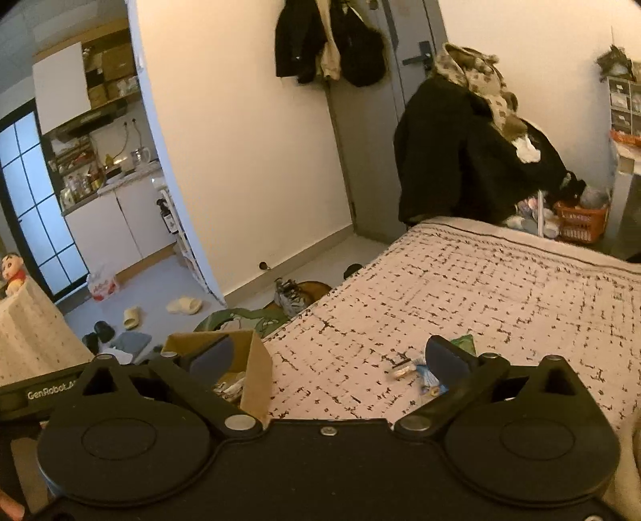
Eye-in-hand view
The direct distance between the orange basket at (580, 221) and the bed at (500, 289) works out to 306 mm.
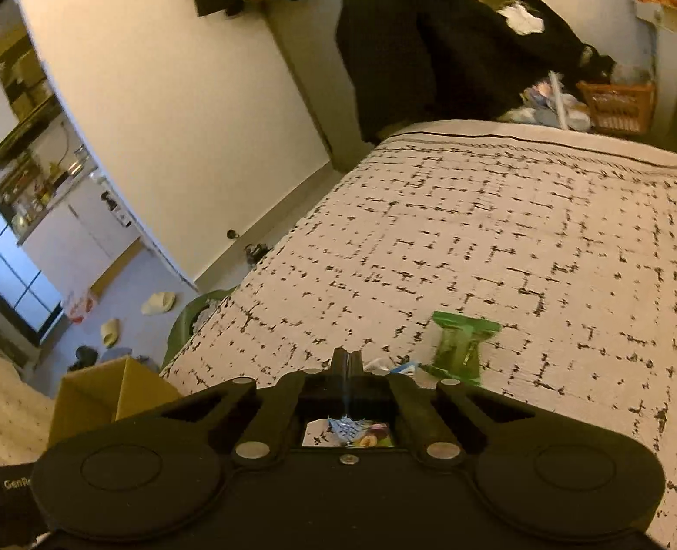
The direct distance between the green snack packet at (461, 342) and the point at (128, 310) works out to 1809 mm.
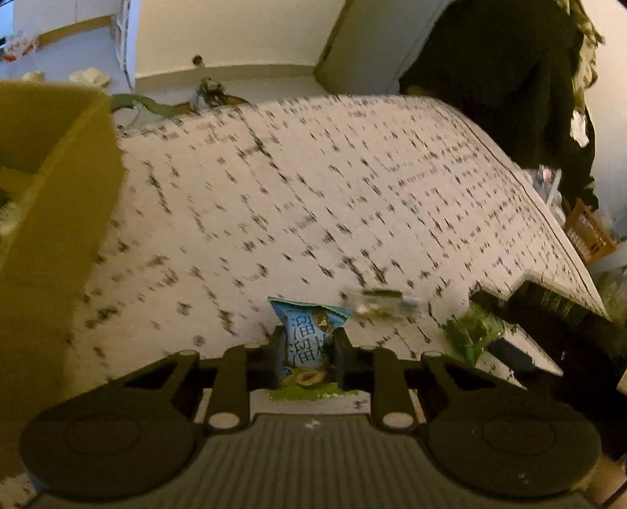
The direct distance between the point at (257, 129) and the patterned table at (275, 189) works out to 74 mm.
